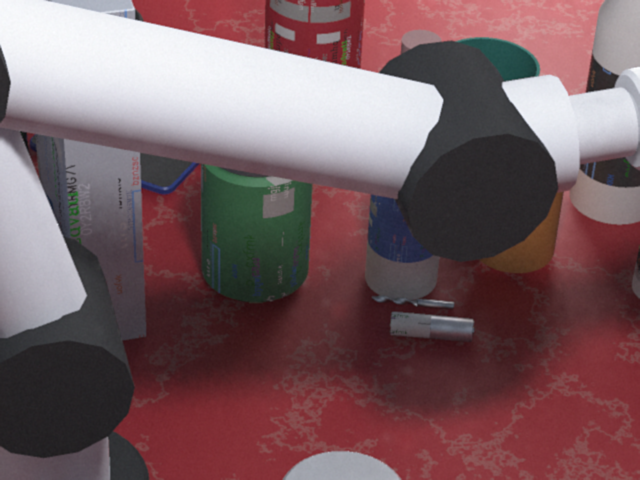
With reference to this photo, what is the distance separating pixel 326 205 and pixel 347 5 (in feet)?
0.57

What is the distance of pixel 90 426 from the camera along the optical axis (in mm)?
1087

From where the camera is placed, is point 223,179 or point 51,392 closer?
point 51,392

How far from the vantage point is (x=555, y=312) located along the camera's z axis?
4.589ft

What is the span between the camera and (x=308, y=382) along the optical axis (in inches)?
52.12

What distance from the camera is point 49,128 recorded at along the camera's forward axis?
38.06 inches

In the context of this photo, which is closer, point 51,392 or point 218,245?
point 51,392

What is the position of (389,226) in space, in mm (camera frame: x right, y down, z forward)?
(55, -11, 1360)

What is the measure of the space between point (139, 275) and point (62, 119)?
0.37 metres

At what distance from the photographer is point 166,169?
1516 mm

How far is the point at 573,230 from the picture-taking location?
58.41 inches

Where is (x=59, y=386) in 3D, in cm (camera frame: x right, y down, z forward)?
(-16.1, 9.0, 105.9)

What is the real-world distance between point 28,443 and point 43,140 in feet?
1.19

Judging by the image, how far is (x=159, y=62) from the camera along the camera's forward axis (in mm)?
972

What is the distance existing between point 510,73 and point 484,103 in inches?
19.52

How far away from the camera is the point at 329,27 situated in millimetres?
1486

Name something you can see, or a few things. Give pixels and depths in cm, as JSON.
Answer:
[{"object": "battery", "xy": [431, 326], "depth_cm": 135.6}]
